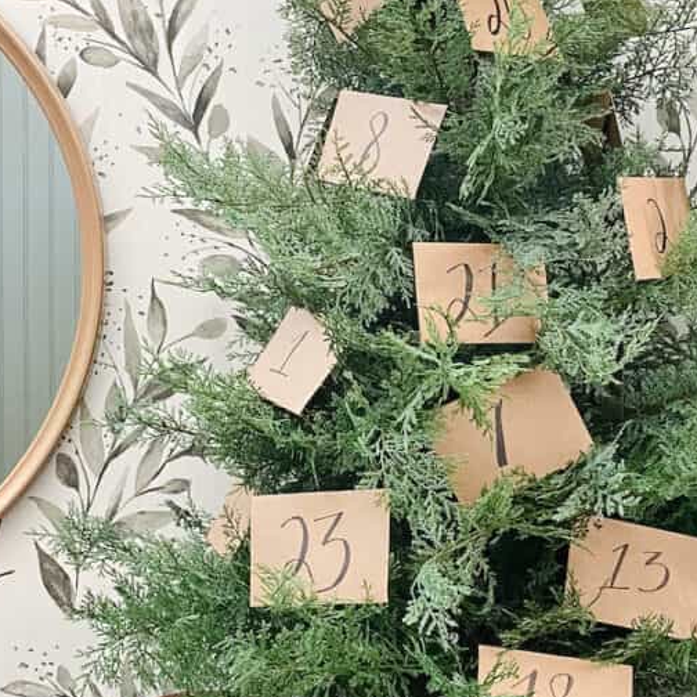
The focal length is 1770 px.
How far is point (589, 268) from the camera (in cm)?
119.3
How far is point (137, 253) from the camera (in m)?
1.511
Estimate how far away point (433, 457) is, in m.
1.123
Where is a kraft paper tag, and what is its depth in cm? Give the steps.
Location: (513, 434)
Edges: (447, 462), (577, 408)
Apparent size = √((577 - 447)² + (462 - 408)²) = 141 px
True size ≈ 8.9 cm
Depth = focal length · true size / apparent size = 1770 · 8.9 / 141 = 111.7 cm
